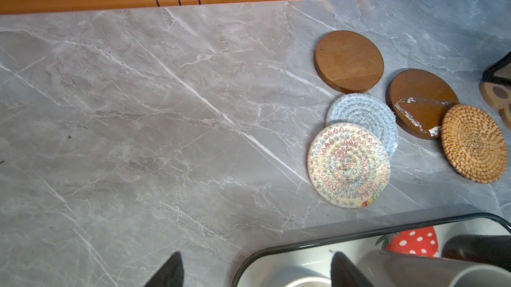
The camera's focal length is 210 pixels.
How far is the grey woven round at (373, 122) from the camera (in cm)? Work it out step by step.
True size ≈ 10.2 cm
Opposite edges: (333, 103), (398, 134)
Size in pixels = sqrt((398 - 333)^2 + (134 - 103)^2) = 72 px
Distance = focal length * true size / size in pixels = 210 * 10.2 / 72 = 29.8 cm
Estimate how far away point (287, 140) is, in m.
0.291
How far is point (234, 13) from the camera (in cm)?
36.2
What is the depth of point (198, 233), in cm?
24.6
